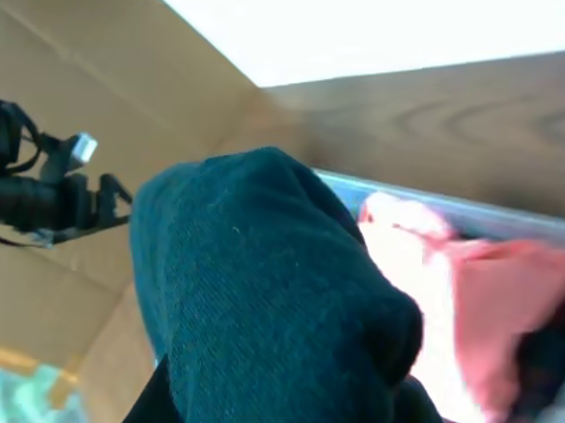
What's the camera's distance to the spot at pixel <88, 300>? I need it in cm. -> Depth: 97.4 centimeters.
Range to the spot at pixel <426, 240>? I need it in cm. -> That's 33.9 centimeters.
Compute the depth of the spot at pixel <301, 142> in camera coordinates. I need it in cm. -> 80.0 centimeters.
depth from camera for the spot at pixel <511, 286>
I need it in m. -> Somewhere near 0.290 meters.
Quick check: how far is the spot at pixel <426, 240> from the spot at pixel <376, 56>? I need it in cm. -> The distance is about 46.4 centimeters.
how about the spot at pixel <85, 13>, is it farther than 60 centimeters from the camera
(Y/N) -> Y
